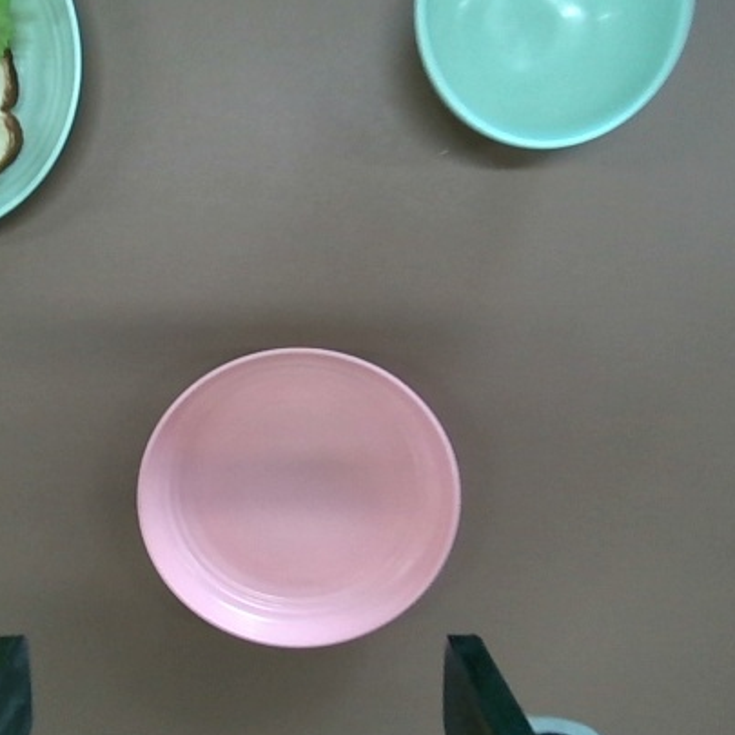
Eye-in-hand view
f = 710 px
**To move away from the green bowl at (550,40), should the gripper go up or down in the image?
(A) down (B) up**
A

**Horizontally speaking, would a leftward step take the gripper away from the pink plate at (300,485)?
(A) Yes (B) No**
A

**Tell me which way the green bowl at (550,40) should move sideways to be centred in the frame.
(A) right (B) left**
B

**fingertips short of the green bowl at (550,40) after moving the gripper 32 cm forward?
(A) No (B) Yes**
A

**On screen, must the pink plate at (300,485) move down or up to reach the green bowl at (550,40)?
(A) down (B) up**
B

